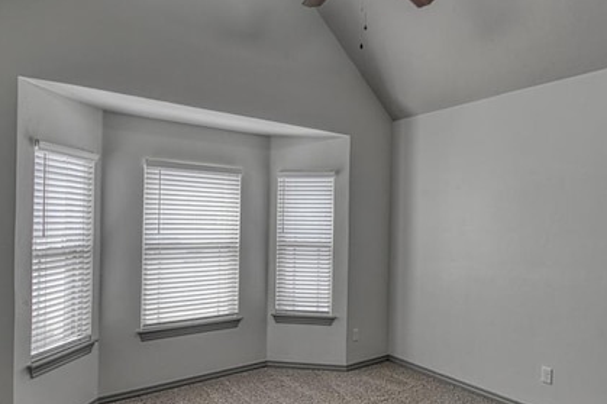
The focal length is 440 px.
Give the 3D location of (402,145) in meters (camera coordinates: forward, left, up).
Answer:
(4.59, -1.05, 0.59)

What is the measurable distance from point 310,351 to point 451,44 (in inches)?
124

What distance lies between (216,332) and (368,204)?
1.95 metres

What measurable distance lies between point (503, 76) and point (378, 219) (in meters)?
1.83

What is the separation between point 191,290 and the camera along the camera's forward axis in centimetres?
414

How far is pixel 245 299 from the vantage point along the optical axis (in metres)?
4.45

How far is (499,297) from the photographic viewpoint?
361 cm

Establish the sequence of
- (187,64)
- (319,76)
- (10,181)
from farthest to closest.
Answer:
(319,76)
(187,64)
(10,181)

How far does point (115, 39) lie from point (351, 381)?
342 cm

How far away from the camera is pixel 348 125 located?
14.3 feet

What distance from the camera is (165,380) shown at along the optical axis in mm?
3946

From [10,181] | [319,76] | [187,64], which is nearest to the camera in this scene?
[10,181]

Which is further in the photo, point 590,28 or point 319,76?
point 319,76

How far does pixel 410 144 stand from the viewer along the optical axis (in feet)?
14.7

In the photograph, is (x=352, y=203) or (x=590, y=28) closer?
(x=590, y=28)

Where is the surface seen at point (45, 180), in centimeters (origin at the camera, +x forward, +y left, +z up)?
(307, 171, 14)

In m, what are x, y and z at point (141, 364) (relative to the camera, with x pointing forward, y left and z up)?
(3.84, 1.37, -1.38)

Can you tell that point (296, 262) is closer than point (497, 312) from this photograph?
No

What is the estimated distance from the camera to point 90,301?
3.55 meters

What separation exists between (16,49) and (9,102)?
12.8 inches

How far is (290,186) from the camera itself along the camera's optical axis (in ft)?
14.9

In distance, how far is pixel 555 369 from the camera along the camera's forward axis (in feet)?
10.5

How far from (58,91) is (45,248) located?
1067 mm
